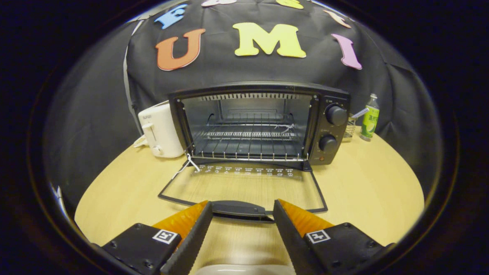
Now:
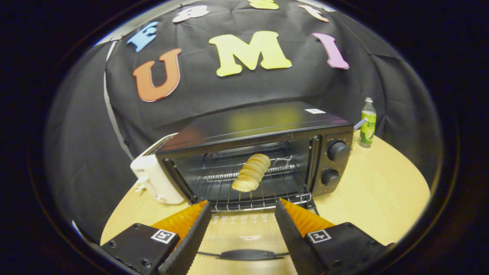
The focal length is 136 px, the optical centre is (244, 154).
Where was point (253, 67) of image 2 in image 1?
[269, 52]
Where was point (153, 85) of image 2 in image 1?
[173, 57]
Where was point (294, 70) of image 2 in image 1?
[307, 60]
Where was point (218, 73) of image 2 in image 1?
[236, 53]
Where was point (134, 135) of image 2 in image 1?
[144, 100]
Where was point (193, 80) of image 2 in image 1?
[212, 56]
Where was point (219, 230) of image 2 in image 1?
[208, 183]
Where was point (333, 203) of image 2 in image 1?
[331, 178]
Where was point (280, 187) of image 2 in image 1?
[279, 150]
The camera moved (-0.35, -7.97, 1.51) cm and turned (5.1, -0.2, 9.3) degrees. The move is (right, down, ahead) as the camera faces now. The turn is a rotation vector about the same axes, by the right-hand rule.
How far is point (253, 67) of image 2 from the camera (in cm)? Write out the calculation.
Match in image 1: (269, 52)
Lens distortion: too large to triangulate
Depth ≈ 46.2 cm
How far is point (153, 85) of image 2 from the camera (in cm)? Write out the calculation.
Match in image 1: (173, 57)
Lens distortion: too large to triangulate
Depth ≈ 47.7 cm
